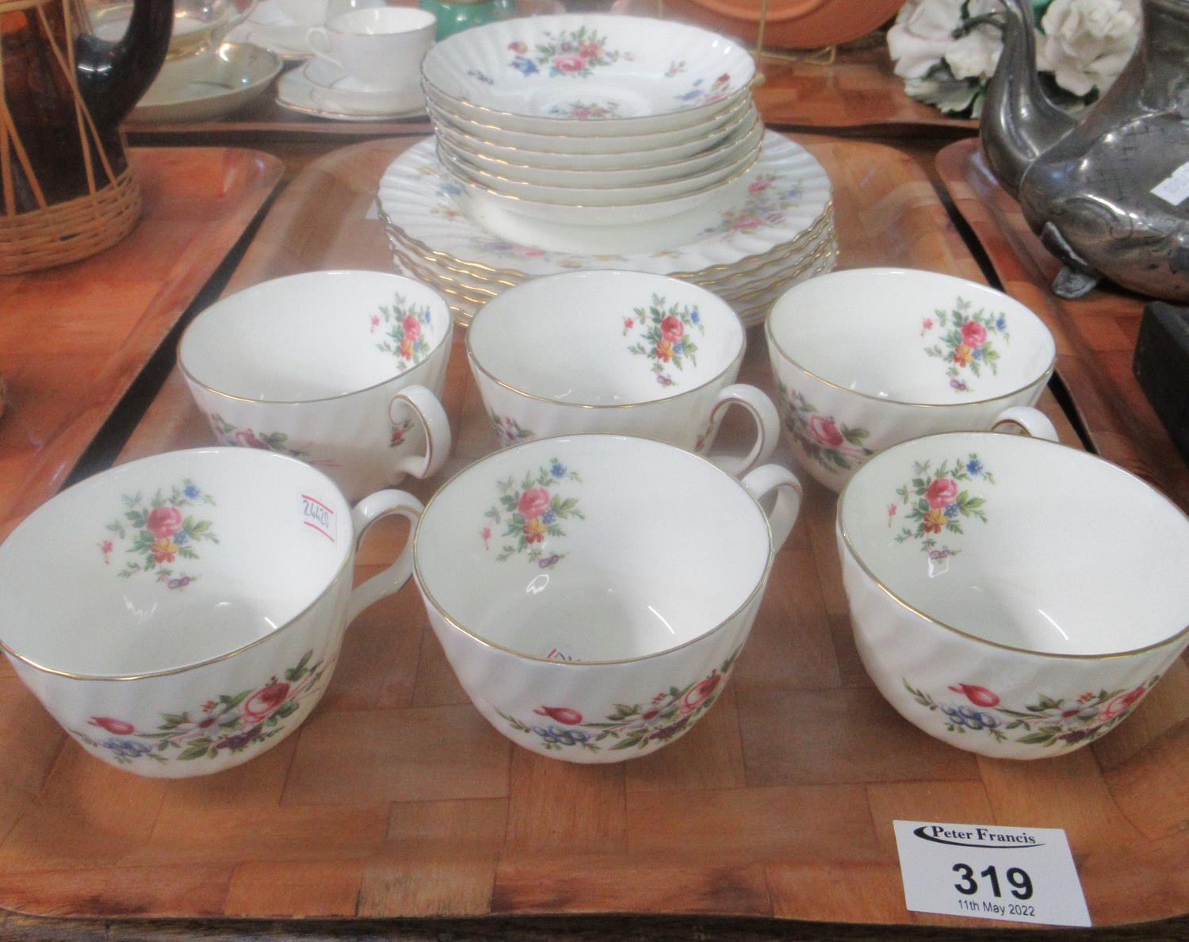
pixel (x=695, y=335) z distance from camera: 21in
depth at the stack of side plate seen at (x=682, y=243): 22in
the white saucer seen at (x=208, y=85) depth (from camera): 30in
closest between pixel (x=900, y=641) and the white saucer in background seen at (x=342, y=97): Pixel (x=900, y=641)
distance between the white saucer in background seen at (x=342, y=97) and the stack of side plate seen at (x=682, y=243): 11in
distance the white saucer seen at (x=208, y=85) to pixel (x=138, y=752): 18in
